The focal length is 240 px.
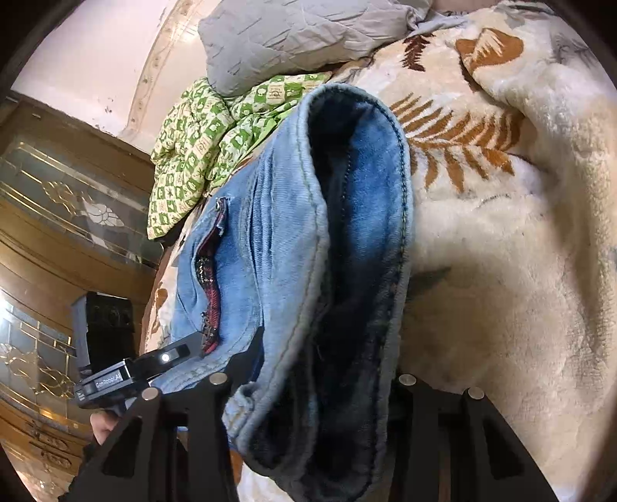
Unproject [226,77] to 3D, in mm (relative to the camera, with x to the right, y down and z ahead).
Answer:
(-190, -430, 370)

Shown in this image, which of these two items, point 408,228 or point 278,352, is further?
point 408,228

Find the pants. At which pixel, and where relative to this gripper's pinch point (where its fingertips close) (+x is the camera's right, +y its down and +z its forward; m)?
(292,270), offset (-0.008, -0.037, -0.048)

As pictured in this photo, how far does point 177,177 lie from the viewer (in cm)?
52.1

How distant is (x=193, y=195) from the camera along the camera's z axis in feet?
1.67

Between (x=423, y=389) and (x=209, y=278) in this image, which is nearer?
(x=423, y=389)

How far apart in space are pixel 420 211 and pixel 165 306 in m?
0.46

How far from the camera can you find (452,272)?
95 mm

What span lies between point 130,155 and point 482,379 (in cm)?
143.2

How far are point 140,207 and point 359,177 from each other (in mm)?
1217

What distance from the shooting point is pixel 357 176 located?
0.12 metres

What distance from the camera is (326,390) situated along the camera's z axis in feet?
0.29

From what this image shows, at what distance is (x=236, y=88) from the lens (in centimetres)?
39.2

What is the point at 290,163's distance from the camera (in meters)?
0.09

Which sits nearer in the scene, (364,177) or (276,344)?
(276,344)

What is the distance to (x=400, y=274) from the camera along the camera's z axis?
0.09 m

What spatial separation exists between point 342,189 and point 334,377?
9.2 centimetres

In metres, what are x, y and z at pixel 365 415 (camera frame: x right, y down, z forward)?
(0.021, 0.055, 0.077)
